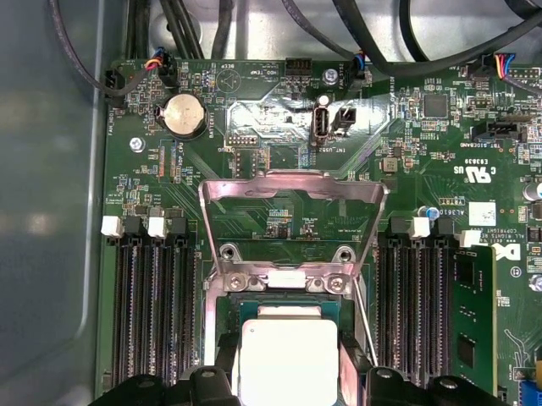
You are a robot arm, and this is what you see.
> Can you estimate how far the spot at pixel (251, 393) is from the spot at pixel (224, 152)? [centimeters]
10.9 centimeters
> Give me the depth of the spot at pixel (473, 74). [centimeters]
16.3 centimeters
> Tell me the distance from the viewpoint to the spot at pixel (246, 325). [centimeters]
15.0 centimeters
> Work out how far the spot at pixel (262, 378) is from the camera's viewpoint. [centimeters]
14.2 centimeters
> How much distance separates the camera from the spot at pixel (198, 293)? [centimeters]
16.0 centimeters
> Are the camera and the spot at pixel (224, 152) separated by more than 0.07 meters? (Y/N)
Y
